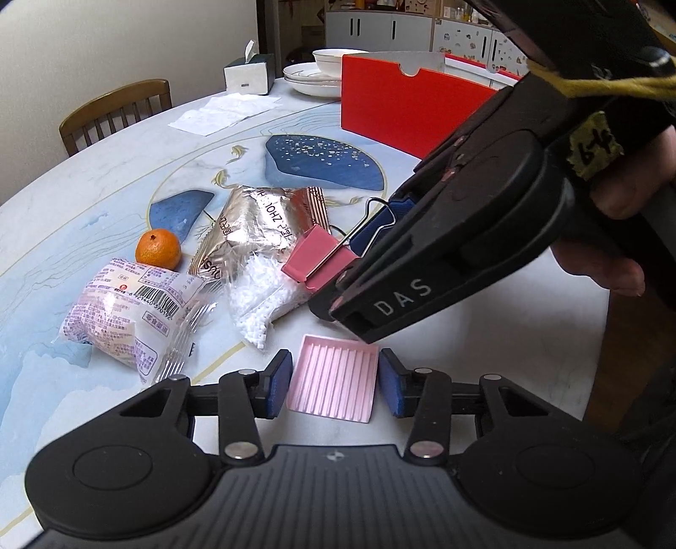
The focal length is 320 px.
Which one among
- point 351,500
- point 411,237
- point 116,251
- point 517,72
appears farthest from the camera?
point 517,72

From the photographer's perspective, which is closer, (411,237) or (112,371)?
(411,237)

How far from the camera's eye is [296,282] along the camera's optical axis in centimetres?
18.4

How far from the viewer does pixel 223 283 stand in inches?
8.01

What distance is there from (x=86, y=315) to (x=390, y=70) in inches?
14.61

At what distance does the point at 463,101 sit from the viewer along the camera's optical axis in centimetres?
26.6

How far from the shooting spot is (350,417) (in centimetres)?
14.7

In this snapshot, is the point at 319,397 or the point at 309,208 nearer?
the point at 319,397

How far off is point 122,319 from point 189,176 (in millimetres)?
234

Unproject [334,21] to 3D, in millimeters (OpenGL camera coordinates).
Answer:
(-2, 2168, -1976)

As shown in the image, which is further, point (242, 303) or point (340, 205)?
point (340, 205)

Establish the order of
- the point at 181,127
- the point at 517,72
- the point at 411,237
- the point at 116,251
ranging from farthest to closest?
the point at 517,72, the point at 181,127, the point at 116,251, the point at 411,237

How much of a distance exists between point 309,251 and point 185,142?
1.165 ft

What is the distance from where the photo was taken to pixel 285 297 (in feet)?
0.597

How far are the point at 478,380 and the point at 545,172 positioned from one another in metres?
0.139

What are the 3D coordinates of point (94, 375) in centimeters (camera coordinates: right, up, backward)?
(-15.9, -6.2, -15.9)

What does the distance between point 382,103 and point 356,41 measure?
2367 mm

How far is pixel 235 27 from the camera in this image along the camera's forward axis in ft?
3.290

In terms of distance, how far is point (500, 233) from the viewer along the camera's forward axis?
0.065m

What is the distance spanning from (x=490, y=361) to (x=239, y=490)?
16.9cm

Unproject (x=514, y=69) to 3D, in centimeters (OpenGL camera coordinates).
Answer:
(109.4, 129.3, -137.0)

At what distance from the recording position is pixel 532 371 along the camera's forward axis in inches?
6.53

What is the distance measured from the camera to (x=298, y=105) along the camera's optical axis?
495mm
